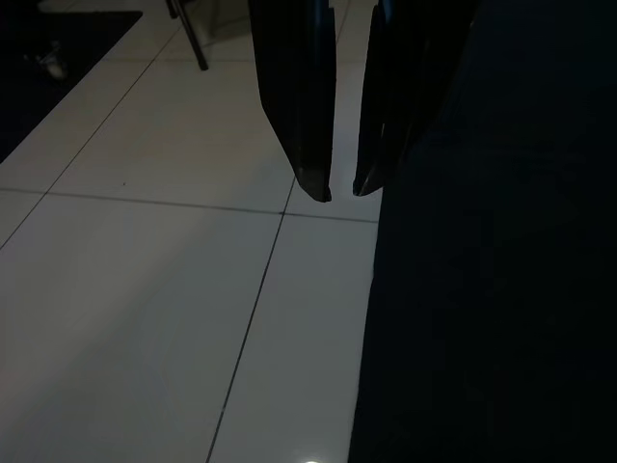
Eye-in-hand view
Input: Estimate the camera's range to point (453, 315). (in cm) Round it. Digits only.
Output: 48
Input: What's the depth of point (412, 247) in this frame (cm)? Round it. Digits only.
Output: 55
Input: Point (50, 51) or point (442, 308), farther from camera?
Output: point (50, 51)
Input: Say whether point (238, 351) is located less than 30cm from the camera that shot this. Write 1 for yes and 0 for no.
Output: 0
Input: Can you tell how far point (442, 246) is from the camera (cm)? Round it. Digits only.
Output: 54
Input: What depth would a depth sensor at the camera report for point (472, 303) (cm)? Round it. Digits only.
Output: 48
